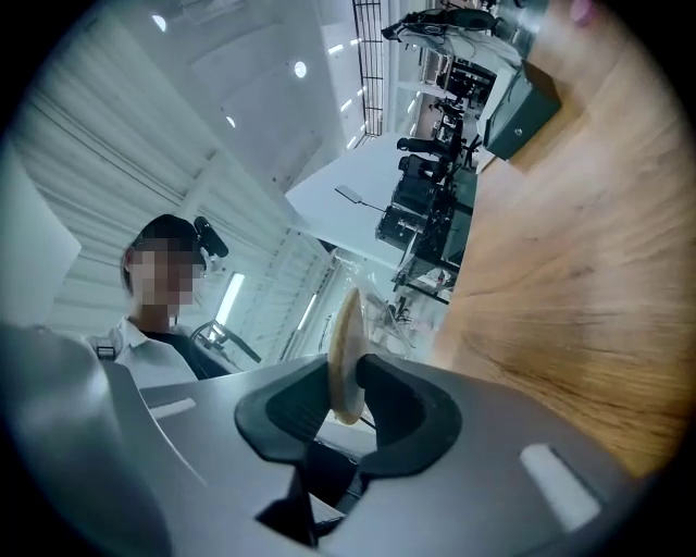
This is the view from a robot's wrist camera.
**Please determine how far apart the spot at 277,342 and the spot at 212,314 are. Use m.**
2.67

**Please give distance of the spot at 265,301 from the spot at 376,158. Use m.**
3.89

**which one is more distant the spot at 273,193 or the spot at 376,158**
spot at 376,158

**If you measured from the camera, would the spot at 301,293 or the spot at 212,314 be closer?**
spot at 212,314

**I need the actual distance from the spot at 301,293 to the spot at 368,236, not the on-screen one. Use m.**
2.81

**what is distance of the spot at 277,342 to the camera
Use m.**
4.21

**What depth would a depth sensor at the camera report for the spot at 265,301 in m?**
2.75

